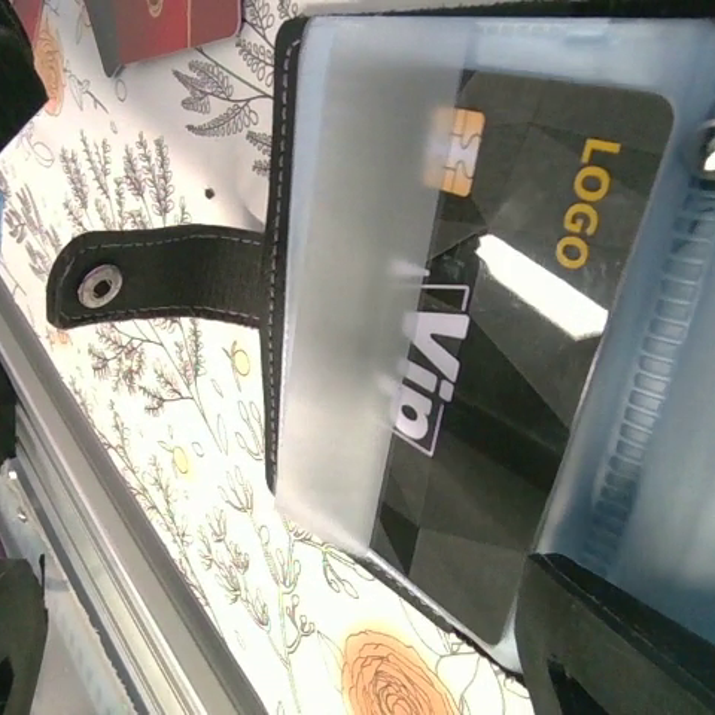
In the camera view, which way is the black VIP credit card at [548, 145] from the red VIP card at [142, 30]: left or right?
(1) right (2) left
(1)

compared to the black VIP credit card at [548, 145], is the red VIP card at [142, 30] farther from or closer to the camera?
(1) closer (2) farther
(2)

From the black VIP credit card at [548, 145], is the red VIP card at [142, 30] down or up in the frame?
(1) down (2) up
(2)

